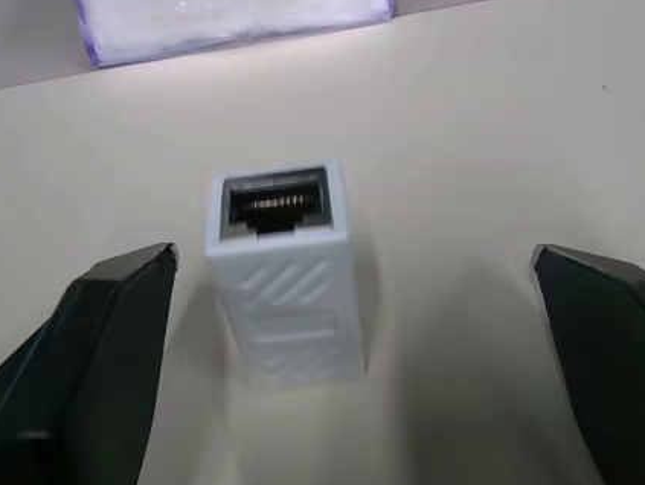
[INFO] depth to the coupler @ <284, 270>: 8.3 centimetres
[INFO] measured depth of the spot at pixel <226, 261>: 8.2 centimetres
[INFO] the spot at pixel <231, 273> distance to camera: 8.3 centimetres
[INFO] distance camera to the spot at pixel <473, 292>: 10.4 centimetres
